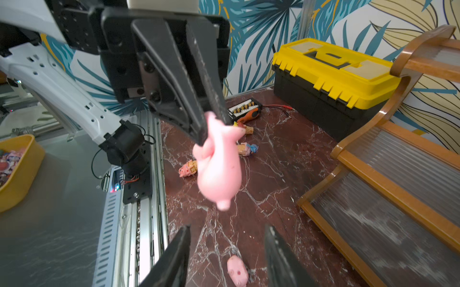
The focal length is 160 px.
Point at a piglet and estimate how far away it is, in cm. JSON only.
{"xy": [218, 164], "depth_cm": 7.7}
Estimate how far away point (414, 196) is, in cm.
22.0
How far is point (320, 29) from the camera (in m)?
0.655
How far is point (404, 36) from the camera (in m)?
0.439
